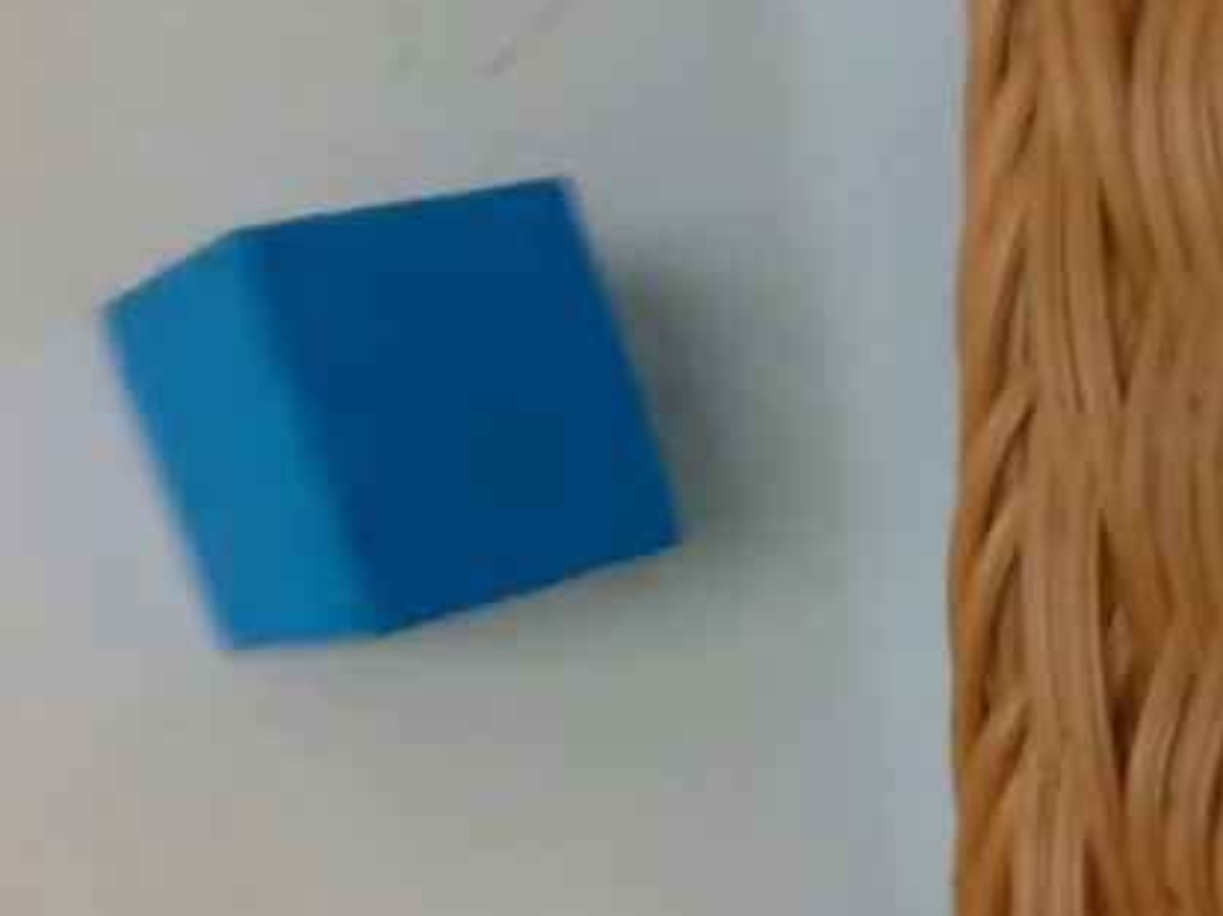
**Question:** If you faced the camera, which of your ears, right or left, would be farther from the blue cube at pixel column 391, row 406?
**Answer:** left

**Question:** To slide the blue cube at pixel column 391, row 406 toward the centre of the photo, which side of it should you push on, right or left?
**Answer:** left

